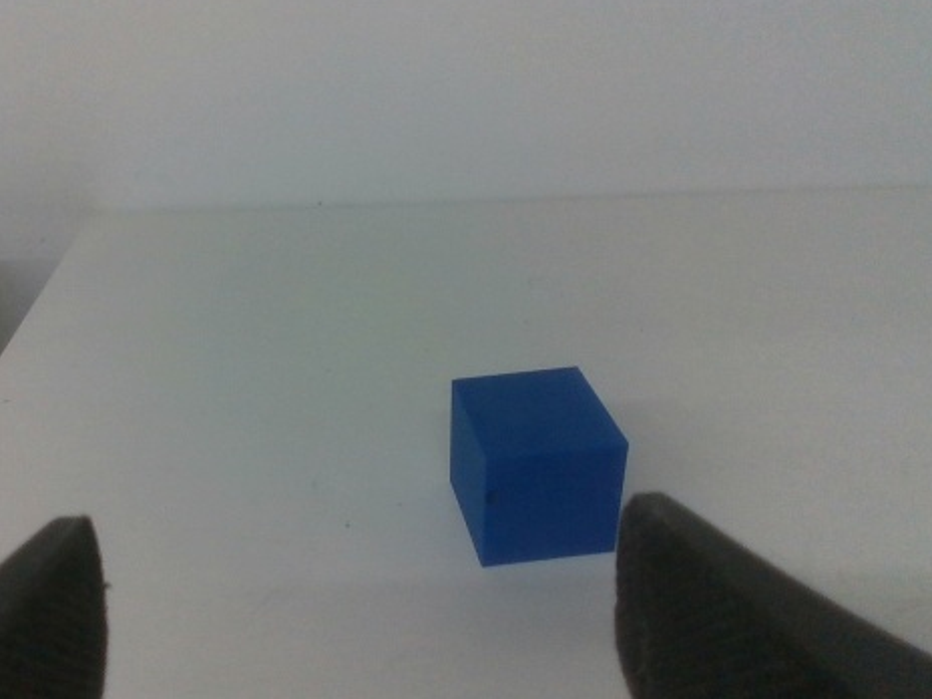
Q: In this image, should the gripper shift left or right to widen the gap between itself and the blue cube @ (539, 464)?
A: Left
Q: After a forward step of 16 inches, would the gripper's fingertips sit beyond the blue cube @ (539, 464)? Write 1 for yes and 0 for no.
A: 1
